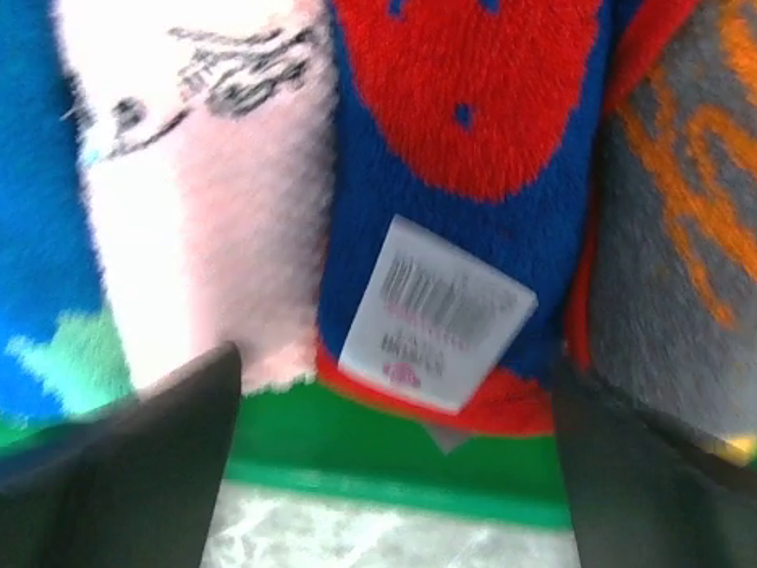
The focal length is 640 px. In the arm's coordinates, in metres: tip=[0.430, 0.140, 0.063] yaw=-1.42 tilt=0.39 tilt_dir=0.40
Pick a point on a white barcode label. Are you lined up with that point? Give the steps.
White barcode label: pixel (439, 317)
Where the gripper would land: (394, 364)
Error right in the picture ~ 0.011 m
Error up in the picture ~ 0.019 m
Picture right, in the arm's axes = (cos(yaw), sin(yaw)) = (cos(-1.42), sin(-1.42)) = (0.150, -0.989)
Picture up, in the arm's axes = (-sin(yaw), cos(yaw)) = (0.989, 0.150)
Move = error right * picture right + error up * picture up = 0.011 * (0.150, -0.989) + 0.019 * (0.989, 0.150) = (0.020, -0.008) m
Goal = tip + move = (0.430, 0.140) + (0.020, -0.008) = (0.450, 0.132) m
Length of the move = sqrt(0.020**2 + (-0.008)**2) = 0.022 m
Lined up (within 0.02 m)? 0.022 >= 0.02, so no
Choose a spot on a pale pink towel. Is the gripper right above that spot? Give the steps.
Pale pink towel: pixel (193, 26)
Where the gripper would land: (394, 364)
Error right in the picture ~ -0.032 m
Error up in the picture ~ 0.075 m
Picture right, in the arm's axes = (cos(yaw), sin(yaw)) = (cos(-1.42), sin(-1.42)) = (0.150, -0.989)
Picture up, in the arm's axes = (-sin(yaw), cos(yaw)) = (0.989, 0.150)
Move = error right * picture right + error up * picture up = -0.032 * (0.150, -0.989) + 0.075 * (0.989, 0.150) = (0.069, 0.043) m
Goal = tip + move = (0.430, 0.140) + (0.069, 0.043) = (0.499, 0.183) m
Length of the move = sqrt(0.069**2 + 0.043**2) = 0.081 m
Lined up (within 0.02 m)? 0.081 >= 0.02, so no
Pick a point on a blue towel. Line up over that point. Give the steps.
Blue towel: pixel (4, 292)
Where the gripper would land: (394, 364)
Error right in the picture ~ -0.080 m
Error up in the picture ~ 0.023 m
Picture right, in the arm's axes = (cos(yaw), sin(yaw)) = (cos(-1.42), sin(-1.42)) = (0.150, -0.989)
Picture up, in the arm's axes = (-sin(yaw), cos(yaw)) = (0.989, 0.150)
Move = error right * picture right + error up * picture up = -0.080 * (0.150, -0.989) + 0.023 * (0.989, 0.150) = (0.011, 0.083) m
Goal = tip + move = (0.430, 0.140) + (0.011, 0.083) = (0.441, 0.223) m
Length of the move = sqrt(0.011**2 + 0.083**2) = 0.084 m
Lined up before moving (within 0.02 m)? 0.084 >= 0.02, so no
